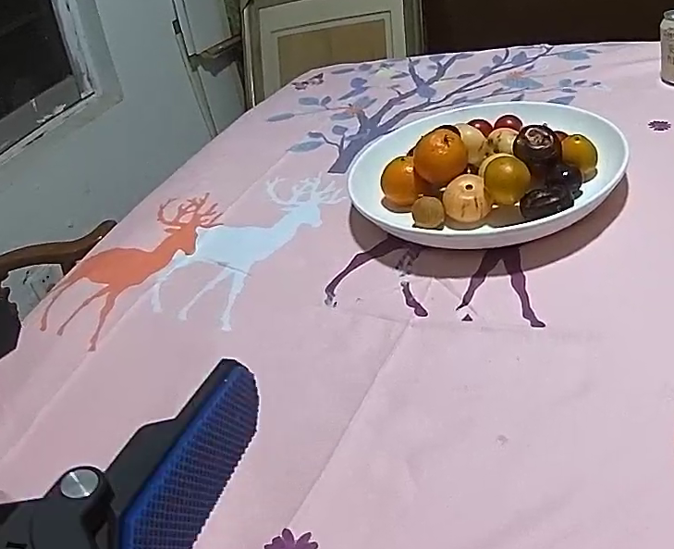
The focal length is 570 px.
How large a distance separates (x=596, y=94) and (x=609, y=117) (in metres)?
0.070

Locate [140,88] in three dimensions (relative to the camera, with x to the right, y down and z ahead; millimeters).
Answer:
(-621, -530, 1600)

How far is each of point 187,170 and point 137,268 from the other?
217 mm

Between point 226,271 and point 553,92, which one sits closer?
point 226,271

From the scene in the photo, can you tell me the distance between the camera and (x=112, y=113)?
1540 mm

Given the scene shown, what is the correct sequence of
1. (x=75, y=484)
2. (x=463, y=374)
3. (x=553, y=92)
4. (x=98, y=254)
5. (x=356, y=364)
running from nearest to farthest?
(x=75, y=484) < (x=463, y=374) < (x=356, y=364) < (x=98, y=254) < (x=553, y=92)

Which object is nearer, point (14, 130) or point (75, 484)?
point (75, 484)

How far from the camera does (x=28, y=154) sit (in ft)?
4.392

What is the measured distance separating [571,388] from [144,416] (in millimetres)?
294

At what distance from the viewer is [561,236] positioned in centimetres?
42.7

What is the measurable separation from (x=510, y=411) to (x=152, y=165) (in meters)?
1.586

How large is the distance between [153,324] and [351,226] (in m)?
0.203

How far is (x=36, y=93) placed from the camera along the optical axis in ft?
4.589

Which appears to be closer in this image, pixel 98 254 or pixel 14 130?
pixel 98 254

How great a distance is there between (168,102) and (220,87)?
23.7 cm

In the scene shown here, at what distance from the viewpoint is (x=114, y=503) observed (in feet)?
0.263

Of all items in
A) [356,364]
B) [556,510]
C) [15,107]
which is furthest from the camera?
[15,107]

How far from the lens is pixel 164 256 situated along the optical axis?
1.859ft

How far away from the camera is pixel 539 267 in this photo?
407 millimetres

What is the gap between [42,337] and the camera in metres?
0.495

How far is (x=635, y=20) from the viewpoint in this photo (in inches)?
48.97

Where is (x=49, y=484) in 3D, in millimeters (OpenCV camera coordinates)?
(-217, 153, 358)

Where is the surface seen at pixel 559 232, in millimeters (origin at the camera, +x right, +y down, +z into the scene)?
(178, -32, 431)
